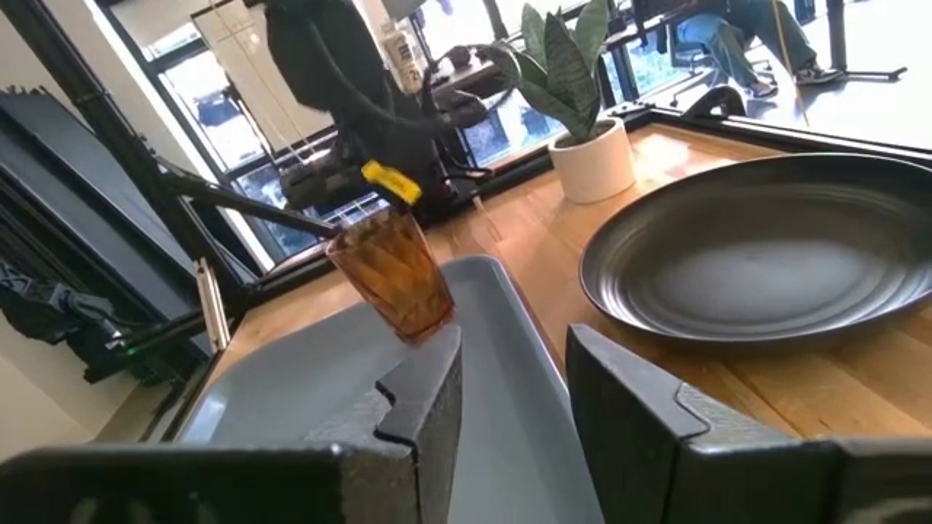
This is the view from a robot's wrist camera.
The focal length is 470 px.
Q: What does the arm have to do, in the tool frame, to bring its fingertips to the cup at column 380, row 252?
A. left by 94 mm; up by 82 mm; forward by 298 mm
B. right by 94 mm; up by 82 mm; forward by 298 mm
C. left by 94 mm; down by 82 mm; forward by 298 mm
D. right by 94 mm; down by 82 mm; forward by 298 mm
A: C
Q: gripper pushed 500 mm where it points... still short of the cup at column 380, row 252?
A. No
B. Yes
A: A
